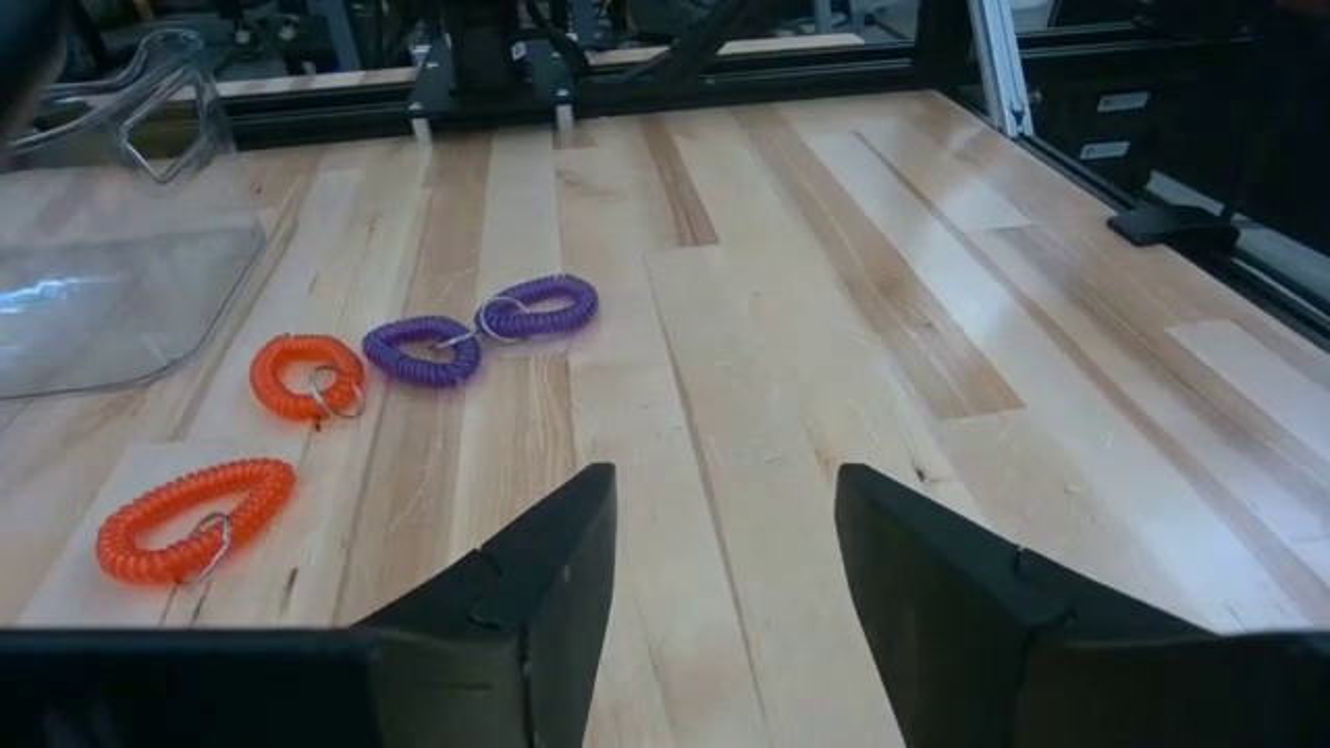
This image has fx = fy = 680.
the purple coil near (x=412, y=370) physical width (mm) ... 53
